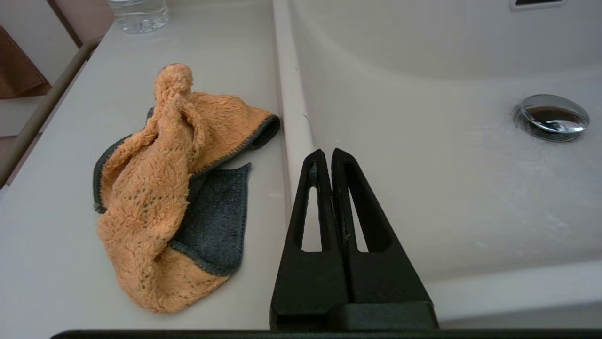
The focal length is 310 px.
How far does pixel 99,319 sit from pixel 457,164?
1. 141 mm 2. 304 mm
2
the depth at pixel 502,257?
1. 629 mm 2. 229 mm 3. 380 mm
2
What depth would a depth sensor at the camera report for pixel 99,319?
1. 176 mm 2. 116 mm 3. 76 mm 4. 50 mm
1
how far away is pixel 503,92 from the camera in this shot
1. 205 mm 2. 359 mm
2
How much larger is the depth of pixel 450,60 than that of pixel 457,164?
1. 54 mm 2. 79 mm 3. 116 mm
2
Who's farther from the camera here, pixel 333,41 or pixel 538,252?
1. pixel 538,252 2. pixel 333,41
2
